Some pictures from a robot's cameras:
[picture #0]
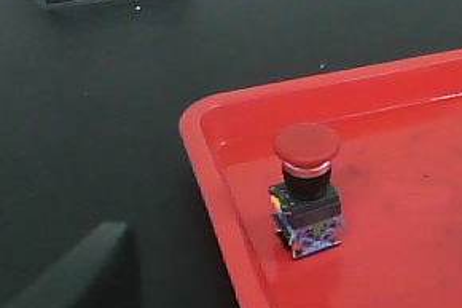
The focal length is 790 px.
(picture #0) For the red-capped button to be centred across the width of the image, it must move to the left.
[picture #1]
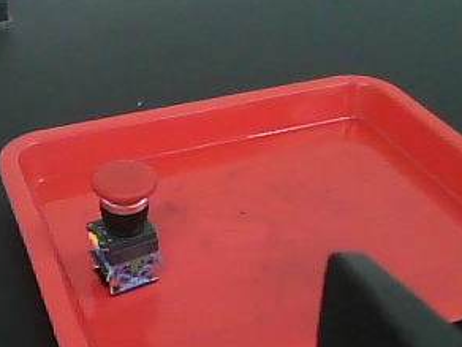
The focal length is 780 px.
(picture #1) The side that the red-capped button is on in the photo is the left.
